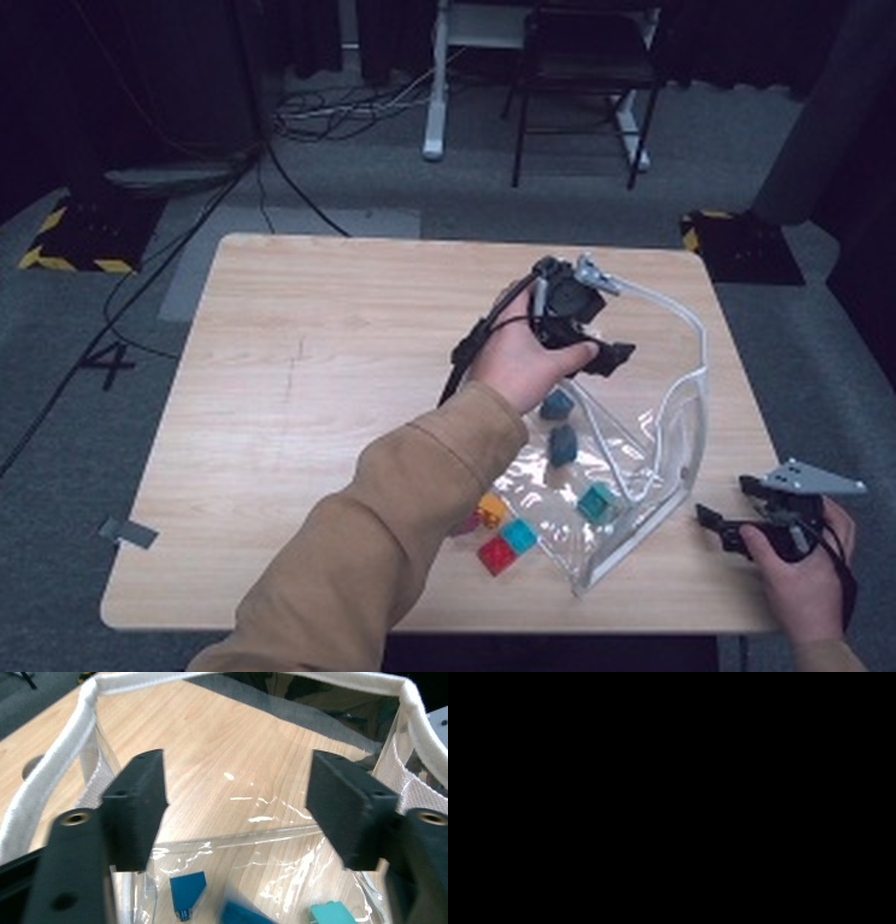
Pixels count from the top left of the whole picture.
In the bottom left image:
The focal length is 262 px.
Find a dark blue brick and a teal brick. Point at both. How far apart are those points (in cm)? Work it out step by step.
Dark blue brick: pixel (188, 891), depth ≈ 22.9 cm
Teal brick: pixel (333, 912), depth ≈ 23.6 cm
Offset across the image ≈ 13.2 cm
Depth offset = 23.6 - 22.9 = 0.7 cm
Straight-line distance = sqrt(offset across the image^2 + depth offset^2) = sqrt(13.2^2 + 0.7^2) = 13.2 cm
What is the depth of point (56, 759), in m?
0.098
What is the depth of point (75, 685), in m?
1.463
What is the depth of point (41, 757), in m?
0.344
